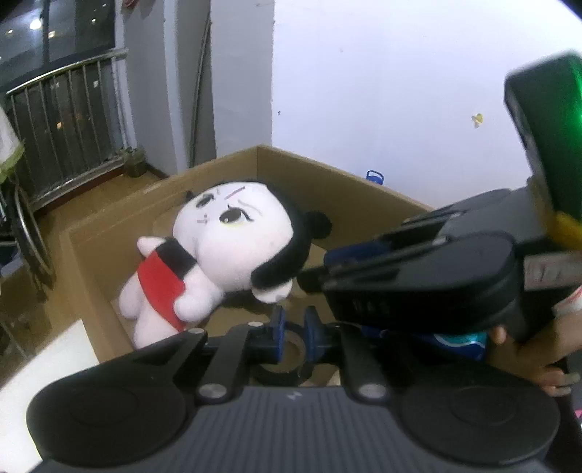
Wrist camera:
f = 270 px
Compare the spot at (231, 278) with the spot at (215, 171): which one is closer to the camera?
The spot at (231, 278)
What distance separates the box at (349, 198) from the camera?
314 millimetres
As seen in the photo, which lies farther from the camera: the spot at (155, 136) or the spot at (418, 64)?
The spot at (155, 136)
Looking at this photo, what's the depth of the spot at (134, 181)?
1777 millimetres
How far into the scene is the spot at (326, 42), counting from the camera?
627 millimetres
